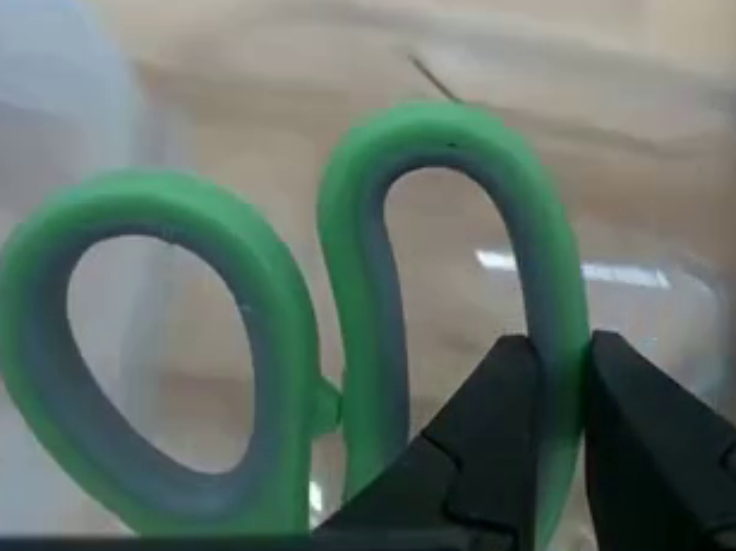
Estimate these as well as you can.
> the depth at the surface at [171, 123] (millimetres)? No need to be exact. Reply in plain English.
From the viewpoint of this photo, the surface at [171, 123] is 284 millimetres away.
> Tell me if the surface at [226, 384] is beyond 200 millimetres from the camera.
Yes
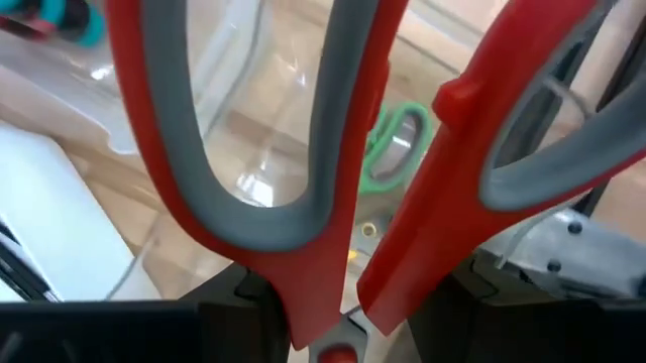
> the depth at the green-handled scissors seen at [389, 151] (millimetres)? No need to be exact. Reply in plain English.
From the viewpoint of this photo, the green-handled scissors seen at [389, 151] is 255 millimetres away.
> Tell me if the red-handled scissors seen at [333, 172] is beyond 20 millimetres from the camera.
Yes
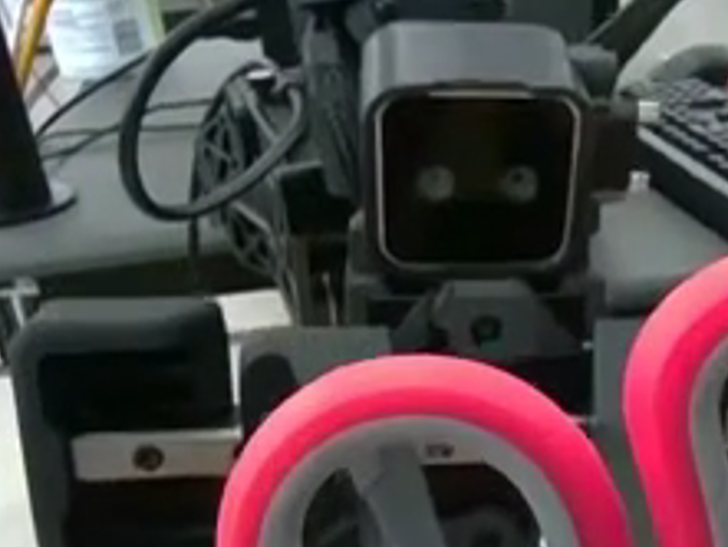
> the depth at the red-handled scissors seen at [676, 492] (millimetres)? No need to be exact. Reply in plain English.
From the viewpoint of this photo, the red-handled scissors seen at [676, 492] is 93 millimetres away.
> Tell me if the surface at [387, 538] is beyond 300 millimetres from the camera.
No
